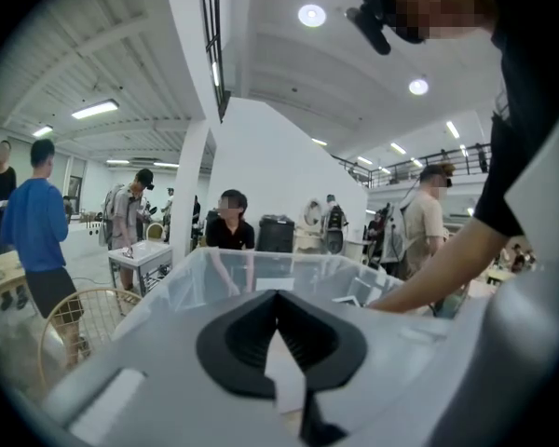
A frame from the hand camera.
From the camera's point of view, is the spot at (325, 169) or the spot at (244, 275) farther away? -> The spot at (325, 169).
how much deeper in the frame is the spot at (264, 106) than the spot at (327, 286)
Don't use digits. -> Two hundred fourteen centimetres.
How much further from the lens than the spot at (179, 238) is the spot at (204, 165)? Don't use digits. -> Two hundred seventy-one centimetres.
Along the viewing direction, how far away is the spot at (260, 216)? Don't use digits. -> Two hundred eighty-five centimetres.
